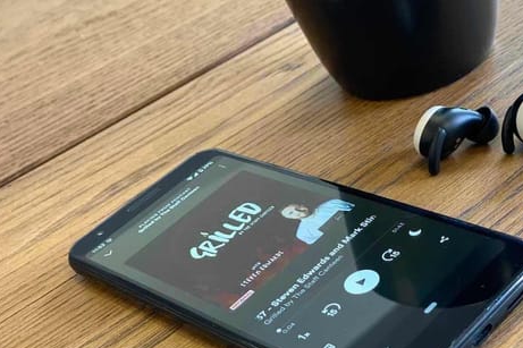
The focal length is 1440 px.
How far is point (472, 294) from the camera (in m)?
0.421
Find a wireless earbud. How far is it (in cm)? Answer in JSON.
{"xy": [452, 132], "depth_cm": 48.0}
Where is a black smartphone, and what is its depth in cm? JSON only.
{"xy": [314, 276], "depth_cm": 44.5}
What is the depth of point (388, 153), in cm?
50.1
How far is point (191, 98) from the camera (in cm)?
57.1
